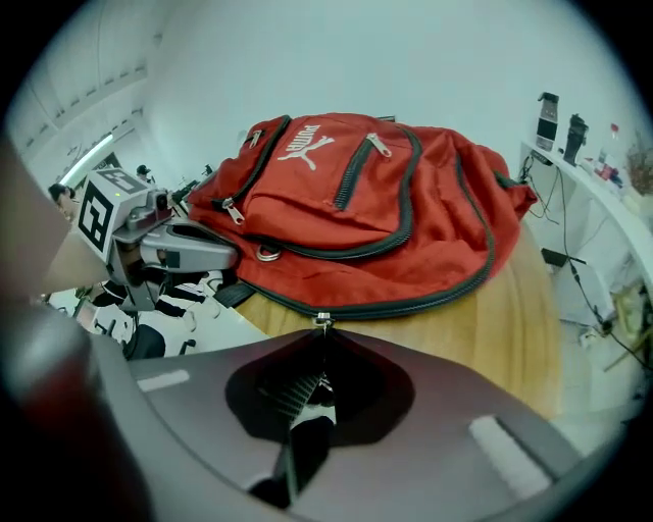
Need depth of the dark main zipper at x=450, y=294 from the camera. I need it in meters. Roughly 0.094 meters.
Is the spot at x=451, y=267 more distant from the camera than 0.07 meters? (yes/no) Yes.
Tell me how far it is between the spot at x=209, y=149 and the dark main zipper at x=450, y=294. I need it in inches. Roughly 90.3 inches.
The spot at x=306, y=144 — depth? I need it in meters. Roughly 0.150 meters.
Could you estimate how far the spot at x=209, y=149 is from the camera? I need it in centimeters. Roughly 131.1 centimeters.
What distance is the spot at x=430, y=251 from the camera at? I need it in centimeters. Roughly 11.1 centimeters.
